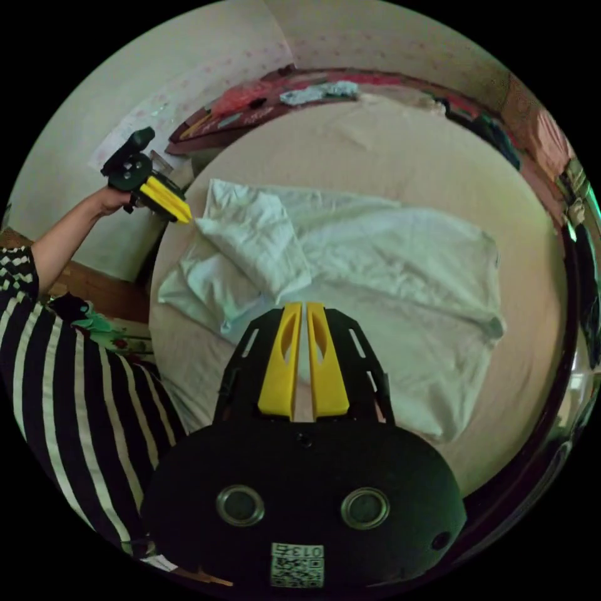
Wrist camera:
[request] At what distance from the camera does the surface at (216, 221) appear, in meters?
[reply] The surface at (216, 221) lies at roughly 0.315 meters from the camera.
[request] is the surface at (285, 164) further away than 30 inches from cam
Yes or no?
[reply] no
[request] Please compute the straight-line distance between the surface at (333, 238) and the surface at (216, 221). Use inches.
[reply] In the real scene, the surface at (333, 238) and the surface at (216, 221) are separated by 9.7 inches, point to point.
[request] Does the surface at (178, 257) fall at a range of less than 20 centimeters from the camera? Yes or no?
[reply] no
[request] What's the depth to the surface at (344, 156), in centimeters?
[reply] Looking through the camera, the surface at (344, 156) is about 28.3 centimeters away.
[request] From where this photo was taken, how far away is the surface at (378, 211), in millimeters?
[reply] In camera coordinates, the surface at (378, 211) has a depth of 242 millimeters.
